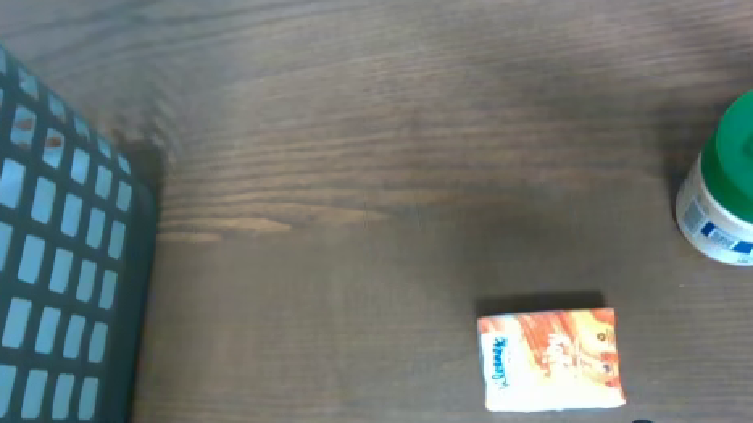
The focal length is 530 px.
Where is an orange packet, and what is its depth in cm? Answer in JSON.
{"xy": [550, 362], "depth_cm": 27.9}
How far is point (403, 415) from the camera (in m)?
0.324
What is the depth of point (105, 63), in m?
0.500
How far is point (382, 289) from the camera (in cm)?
35.2
